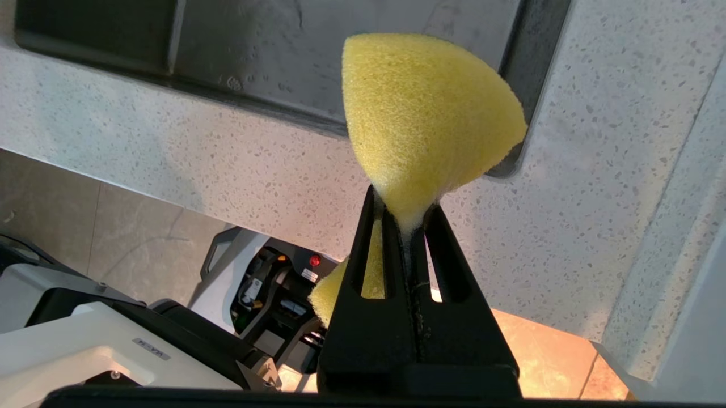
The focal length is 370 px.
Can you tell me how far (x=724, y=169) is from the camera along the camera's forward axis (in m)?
0.234

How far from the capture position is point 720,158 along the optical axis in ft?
0.758

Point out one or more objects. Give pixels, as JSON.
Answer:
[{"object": "yellow sponge", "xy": [422, 114]}]

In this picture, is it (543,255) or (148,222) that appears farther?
(148,222)

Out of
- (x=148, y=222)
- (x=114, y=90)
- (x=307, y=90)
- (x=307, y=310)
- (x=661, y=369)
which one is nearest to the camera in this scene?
(x=661, y=369)

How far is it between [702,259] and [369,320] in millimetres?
265

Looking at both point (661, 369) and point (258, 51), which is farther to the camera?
point (258, 51)

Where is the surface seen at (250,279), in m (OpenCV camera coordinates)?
(-0.335, 0.218, 1.083)

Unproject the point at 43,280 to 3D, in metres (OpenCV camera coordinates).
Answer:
(-0.345, 0.081, 0.390)

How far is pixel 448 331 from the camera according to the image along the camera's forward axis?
0.081 meters

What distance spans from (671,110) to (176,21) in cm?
58.7

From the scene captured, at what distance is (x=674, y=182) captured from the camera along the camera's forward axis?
0.259m

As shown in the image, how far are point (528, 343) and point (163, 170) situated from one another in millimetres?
1215

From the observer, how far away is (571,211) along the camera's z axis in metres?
0.280

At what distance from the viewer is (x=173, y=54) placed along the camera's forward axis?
53.4cm

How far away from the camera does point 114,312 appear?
1.306 ft

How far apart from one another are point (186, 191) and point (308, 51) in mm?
306

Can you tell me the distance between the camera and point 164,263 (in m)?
1.424
